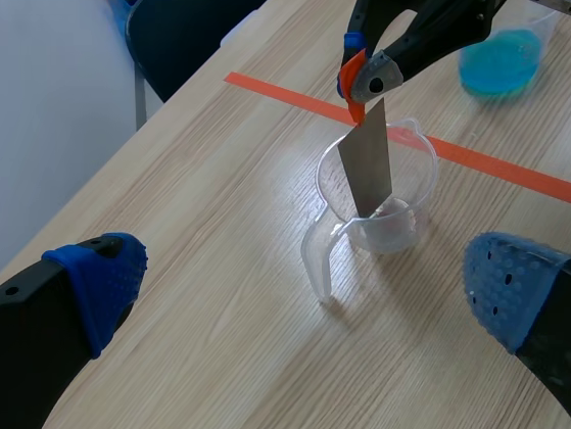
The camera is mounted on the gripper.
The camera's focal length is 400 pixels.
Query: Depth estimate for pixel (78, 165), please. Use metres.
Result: 1.119 metres.
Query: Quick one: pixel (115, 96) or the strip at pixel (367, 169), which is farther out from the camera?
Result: Pixel (115, 96).
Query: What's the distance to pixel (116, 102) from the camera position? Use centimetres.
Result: 151.9 centimetres.
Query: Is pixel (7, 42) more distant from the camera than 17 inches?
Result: Yes.
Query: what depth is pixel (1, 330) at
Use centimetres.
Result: 6.6 centimetres.
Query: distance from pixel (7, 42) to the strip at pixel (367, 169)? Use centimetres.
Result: 114.7 centimetres.
